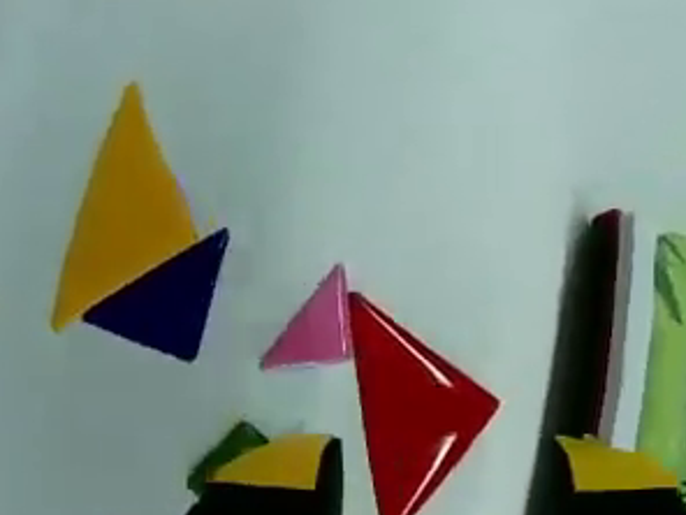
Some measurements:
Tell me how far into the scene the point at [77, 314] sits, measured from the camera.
5.7 in, roughly.
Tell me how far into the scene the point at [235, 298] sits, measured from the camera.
5.9 in, roughly.
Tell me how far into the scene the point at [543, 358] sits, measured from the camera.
5.9 in, roughly.
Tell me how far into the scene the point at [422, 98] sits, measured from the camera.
6.2 in, roughly.
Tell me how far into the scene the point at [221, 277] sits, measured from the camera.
5.9 in, roughly.
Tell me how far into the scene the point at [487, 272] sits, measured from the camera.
6.0 in, roughly.
